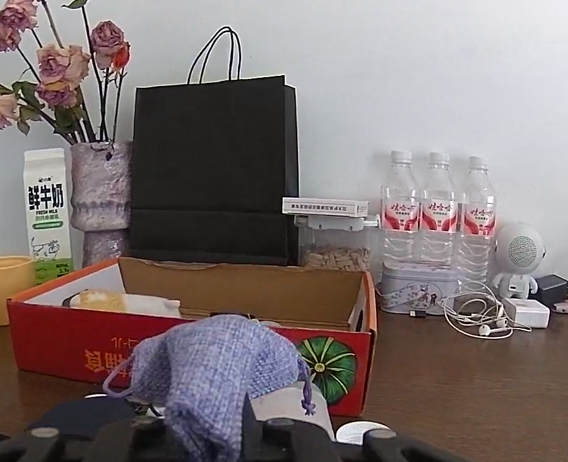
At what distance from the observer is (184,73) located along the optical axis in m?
0.79

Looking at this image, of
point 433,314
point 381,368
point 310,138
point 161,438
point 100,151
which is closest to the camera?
point 161,438

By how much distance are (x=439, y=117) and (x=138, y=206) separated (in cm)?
50.4

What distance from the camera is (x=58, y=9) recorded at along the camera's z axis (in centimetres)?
81.5

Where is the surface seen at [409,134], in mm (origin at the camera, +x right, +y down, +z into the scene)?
(205, -157, 734)

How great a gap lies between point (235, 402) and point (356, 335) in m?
0.24

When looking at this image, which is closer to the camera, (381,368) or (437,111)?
(381,368)

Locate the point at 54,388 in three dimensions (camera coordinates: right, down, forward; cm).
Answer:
(-19.6, 13.4, 35.4)

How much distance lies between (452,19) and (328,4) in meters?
0.21

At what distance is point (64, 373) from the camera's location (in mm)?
374

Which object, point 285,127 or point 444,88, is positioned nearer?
point 285,127

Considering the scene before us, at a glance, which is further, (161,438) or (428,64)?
(428,64)

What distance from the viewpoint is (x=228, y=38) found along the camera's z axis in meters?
0.76

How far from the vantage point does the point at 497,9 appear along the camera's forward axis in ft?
2.23

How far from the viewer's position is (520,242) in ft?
2.14

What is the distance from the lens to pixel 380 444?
0.271 feet

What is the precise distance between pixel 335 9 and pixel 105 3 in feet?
1.45

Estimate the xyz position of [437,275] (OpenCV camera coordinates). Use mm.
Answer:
(212, 56, 620)

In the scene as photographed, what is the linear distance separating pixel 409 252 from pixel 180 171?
0.37 metres

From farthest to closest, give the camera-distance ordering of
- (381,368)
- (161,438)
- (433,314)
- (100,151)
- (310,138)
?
(310,138)
(100,151)
(433,314)
(381,368)
(161,438)

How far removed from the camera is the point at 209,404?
0.09 meters

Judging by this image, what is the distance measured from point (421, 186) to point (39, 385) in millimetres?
595

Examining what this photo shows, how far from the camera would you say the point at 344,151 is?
0.76 m
